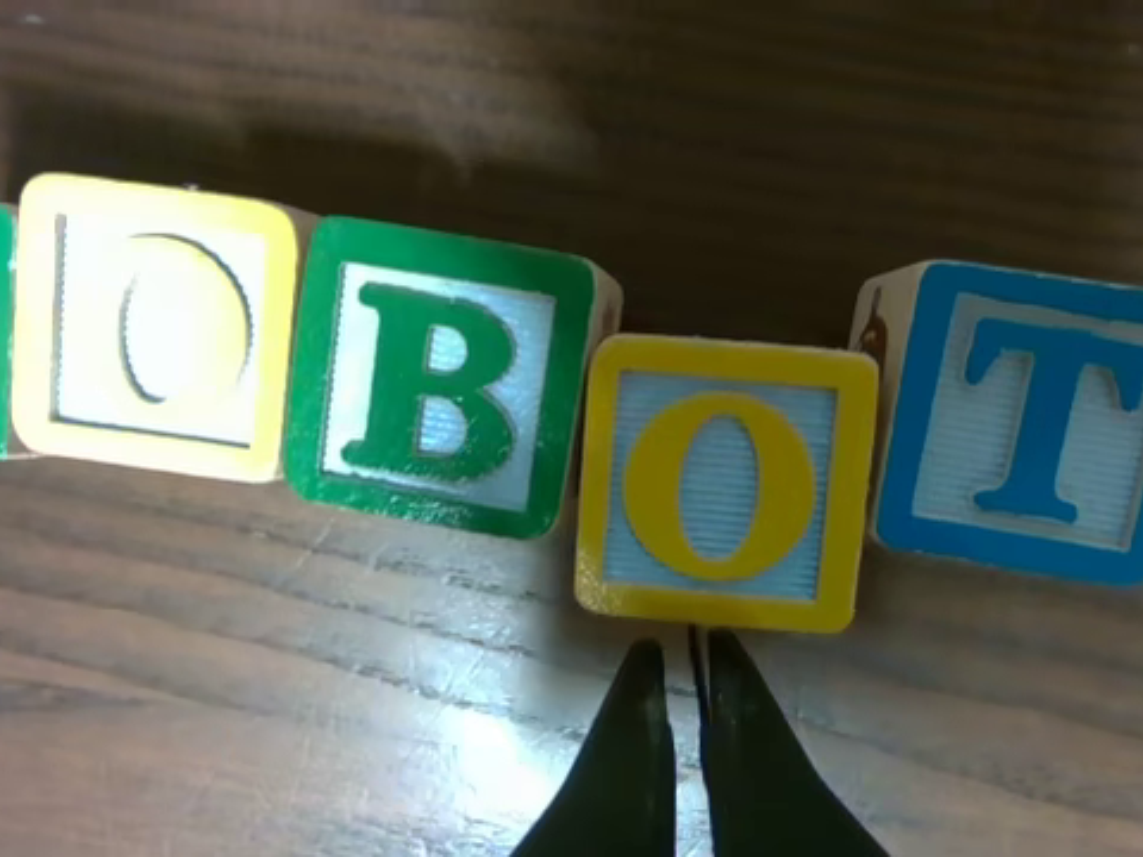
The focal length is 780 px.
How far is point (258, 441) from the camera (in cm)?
8.2
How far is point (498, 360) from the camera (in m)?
0.080
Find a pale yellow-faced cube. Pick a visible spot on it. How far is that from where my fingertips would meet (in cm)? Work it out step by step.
Where the fingertips would meet: at (664, 709), depth ≈ 9.5 cm
Pale yellow-faced cube: at (158, 265), depth ≈ 8.0 cm
Forward = object depth - fingertip depth = 8.0 - 9.5 = -1.5 cm
Right of the fingertips ≈ -5.3 cm
Down from the fingertips ≈ -5.1 cm
Distance = sqrt(forward^2 + right^2 + down^2) = sqrt((-1.5)^2 + (-5.3)^2 + (-5.1)^2) = 7.5 cm
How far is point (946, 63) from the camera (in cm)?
10.3
